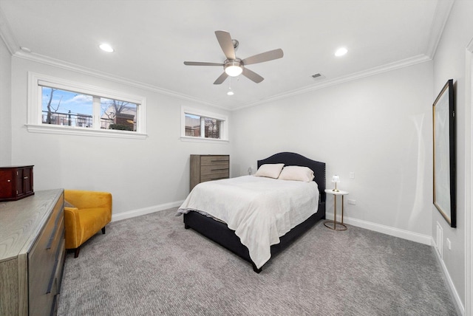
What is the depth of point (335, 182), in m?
3.053
